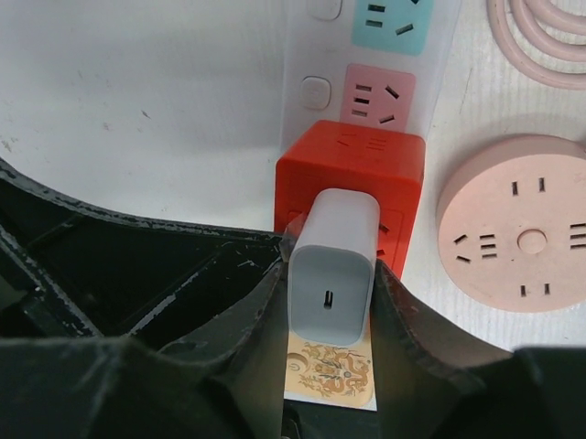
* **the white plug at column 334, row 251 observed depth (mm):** 121
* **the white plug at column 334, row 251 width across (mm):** 27
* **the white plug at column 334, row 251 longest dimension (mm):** 57
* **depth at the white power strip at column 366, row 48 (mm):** 185
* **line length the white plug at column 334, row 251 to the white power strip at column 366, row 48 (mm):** 112
